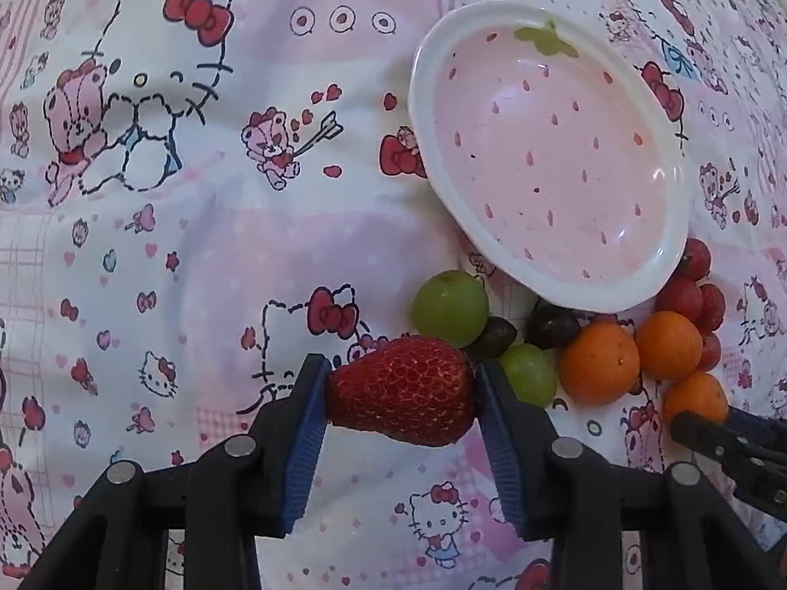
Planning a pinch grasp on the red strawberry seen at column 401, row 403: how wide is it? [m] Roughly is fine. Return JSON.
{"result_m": 0.04}
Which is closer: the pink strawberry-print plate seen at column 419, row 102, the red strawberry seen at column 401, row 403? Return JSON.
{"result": "red strawberry"}
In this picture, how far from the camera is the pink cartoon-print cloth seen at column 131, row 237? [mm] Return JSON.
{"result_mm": 138}
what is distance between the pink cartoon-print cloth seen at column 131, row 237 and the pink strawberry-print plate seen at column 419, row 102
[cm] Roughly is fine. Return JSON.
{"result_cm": 14}
